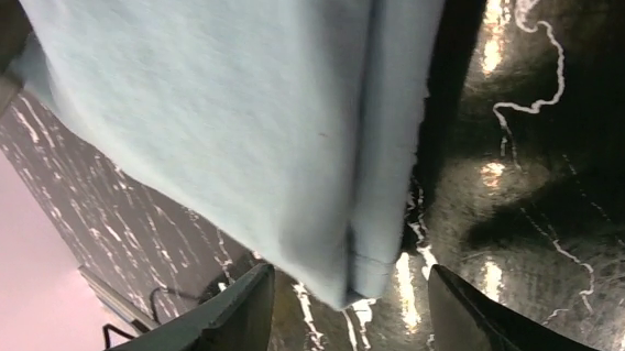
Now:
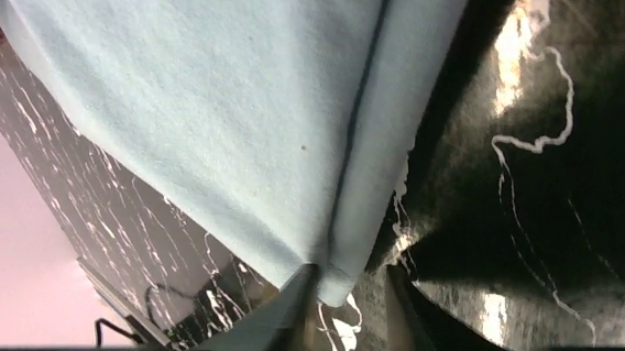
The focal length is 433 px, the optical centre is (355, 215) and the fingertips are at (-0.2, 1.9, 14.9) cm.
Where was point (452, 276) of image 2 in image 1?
[463, 238]
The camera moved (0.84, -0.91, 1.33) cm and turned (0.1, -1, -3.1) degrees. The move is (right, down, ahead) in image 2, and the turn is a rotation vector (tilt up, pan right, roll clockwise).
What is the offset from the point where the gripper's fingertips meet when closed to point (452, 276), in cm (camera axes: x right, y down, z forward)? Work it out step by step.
Match in image 1: (463, 238)
Lens distortion: small
Without the rotation = (463, 238) rotated by (-0.1, 1, 3.1) degrees = (470, 245)
Parallax in y = 245 - 276 = -31 px
Pixels from centre = 245 - 215 = 30 px
Depth = (focal length * move down - pixels from centre * move ahead) / parallax = (433 * (-0.91) - 30 * 1.33) / (-31) = (-394.03 - 39.9) / (-31) = -433.93 / (-31) = 14.0 cm
Right of the camera = (x - centre x) * depth / focal length = (452 - 355) * 14.0 / 433 = 3.1 cm
Down from the camera = (y - centre y) * depth / focal length = (276 - 215) * 14.0 / 433 = 2.0 cm
From the fingertips = (right, down, depth) - fingertips = (3.1, 2.0, 14.0) - (-0.2, 1.9, 14.9) = (3.3, 0.1, -0.9) cm
Would the fingertips close on that exact spot? maybe
